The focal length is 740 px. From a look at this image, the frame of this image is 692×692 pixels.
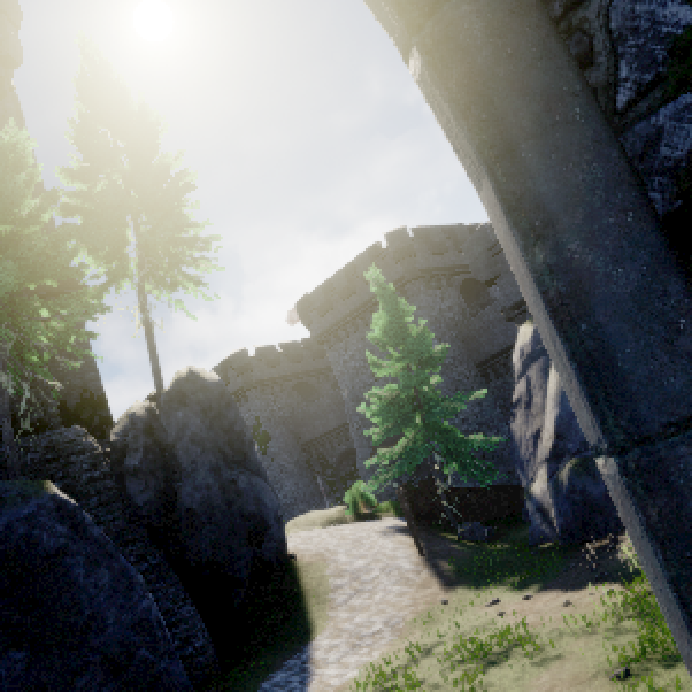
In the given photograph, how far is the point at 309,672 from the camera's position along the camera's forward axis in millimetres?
16553

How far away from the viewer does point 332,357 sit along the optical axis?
51505 millimetres

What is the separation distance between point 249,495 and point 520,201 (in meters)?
21.4

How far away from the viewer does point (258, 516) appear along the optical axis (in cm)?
2299

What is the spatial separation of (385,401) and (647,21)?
27.5 m

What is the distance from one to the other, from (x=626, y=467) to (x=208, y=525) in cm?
2069

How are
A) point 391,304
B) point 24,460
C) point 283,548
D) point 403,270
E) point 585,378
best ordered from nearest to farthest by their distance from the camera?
point 585,378 → point 24,460 → point 283,548 → point 391,304 → point 403,270

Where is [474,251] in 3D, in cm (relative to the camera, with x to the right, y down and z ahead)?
(516, -383, 3066)

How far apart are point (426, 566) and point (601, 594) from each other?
24.4ft

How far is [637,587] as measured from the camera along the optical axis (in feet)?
44.2

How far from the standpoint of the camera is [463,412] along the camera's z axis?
4286 cm

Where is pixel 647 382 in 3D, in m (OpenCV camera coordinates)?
(0.82, 0.10, 2.09)

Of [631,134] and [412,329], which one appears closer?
[631,134]

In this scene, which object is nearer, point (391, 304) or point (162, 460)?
point (162, 460)

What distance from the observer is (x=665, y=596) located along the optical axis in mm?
2180

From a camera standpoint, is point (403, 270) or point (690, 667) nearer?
point (690, 667)

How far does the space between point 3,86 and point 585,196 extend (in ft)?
105

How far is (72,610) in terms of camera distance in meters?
15.7

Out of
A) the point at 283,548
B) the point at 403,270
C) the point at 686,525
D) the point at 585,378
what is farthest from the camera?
the point at 403,270

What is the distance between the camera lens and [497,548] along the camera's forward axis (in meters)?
24.7

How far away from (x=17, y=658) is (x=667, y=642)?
490 inches

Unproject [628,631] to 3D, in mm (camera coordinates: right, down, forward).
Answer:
(4351, 4444, 11768)

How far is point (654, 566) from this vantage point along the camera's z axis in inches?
85.8
